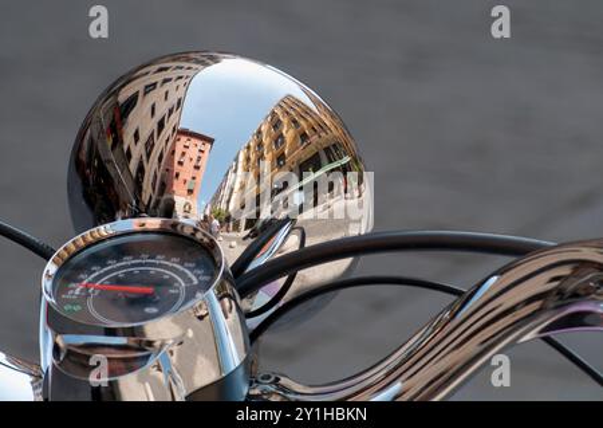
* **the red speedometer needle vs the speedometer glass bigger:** speedometer glass
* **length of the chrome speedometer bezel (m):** 0.084
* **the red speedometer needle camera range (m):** 0.747
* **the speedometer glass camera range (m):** 0.757
